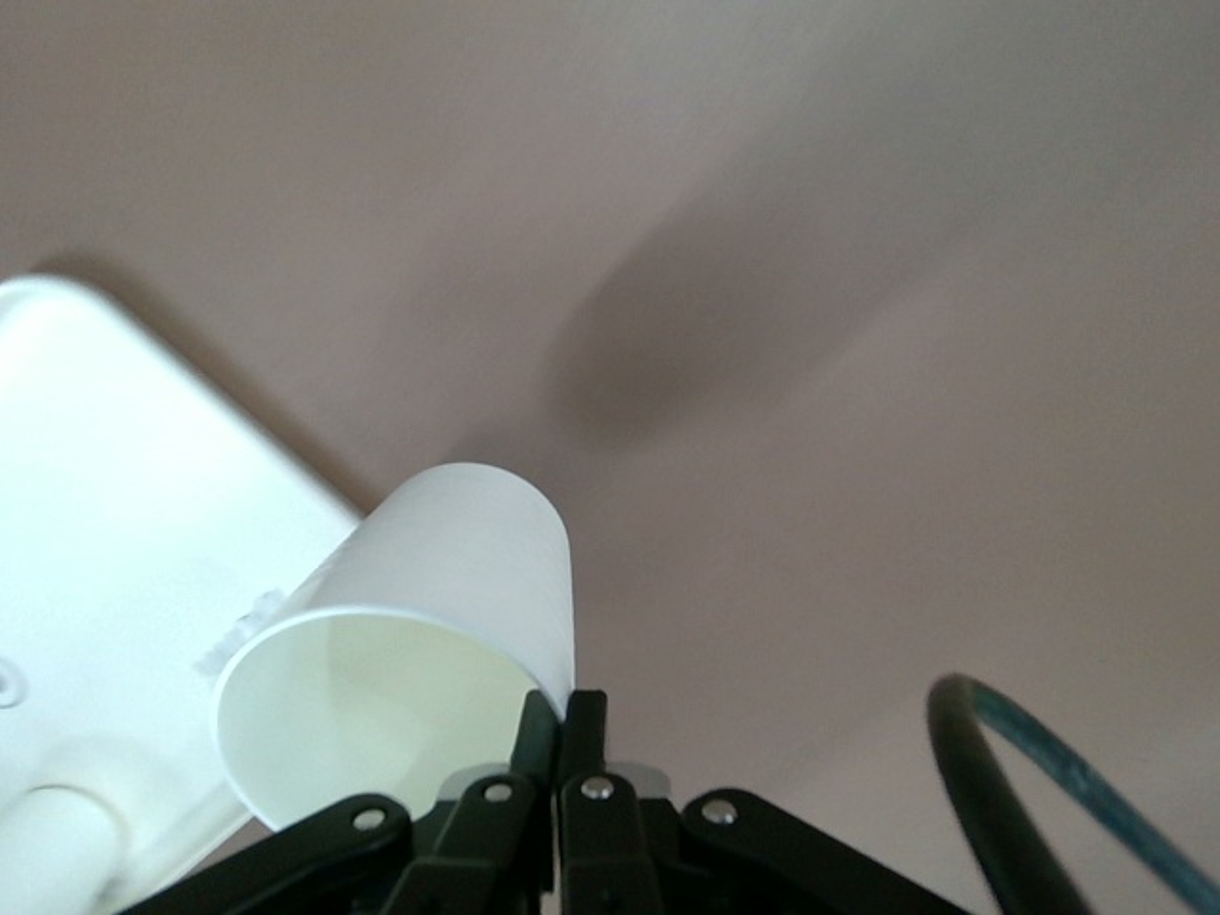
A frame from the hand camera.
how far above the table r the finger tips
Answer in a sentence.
The fingertips are 14.3 centimetres off the table.

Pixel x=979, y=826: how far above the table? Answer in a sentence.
Pixel x=979, y=826 is 20.0 centimetres above the table.

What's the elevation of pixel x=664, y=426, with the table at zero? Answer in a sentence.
Pixel x=664, y=426 is 0.0 centimetres above the table.

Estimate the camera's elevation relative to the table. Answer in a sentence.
The camera is 27.3 centimetres above the table.

